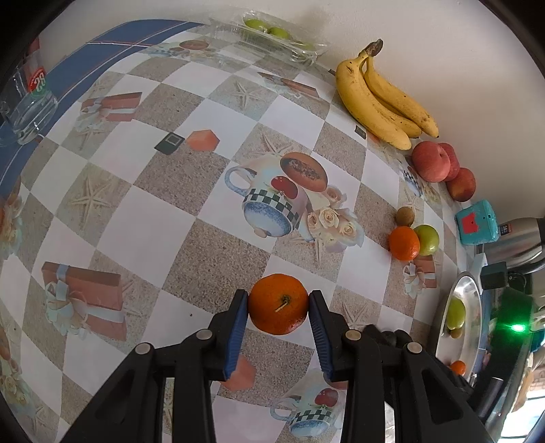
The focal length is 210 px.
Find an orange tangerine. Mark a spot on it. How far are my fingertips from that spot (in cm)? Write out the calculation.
Where the fingertips would meet: at (275, 294), depth ≈ 13.1 cm
Orange tangerine: at (278, 303), depth ≈ 10.8 cm
Forward = object depth − fingertip depth = 10.8 − 13.1 = -2.3 cm
Right of the fingertips ≈ 0.2 cm
Down from the fingertips ≈ -0.1 cm
Straight-line distance = √(forward² + right² + down²) = √((-2.3)² + 0.2² + (-0.1)²) = 2.3 cm
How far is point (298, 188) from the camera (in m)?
0.191
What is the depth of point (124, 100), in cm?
14.9
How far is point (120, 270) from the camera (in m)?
0.123
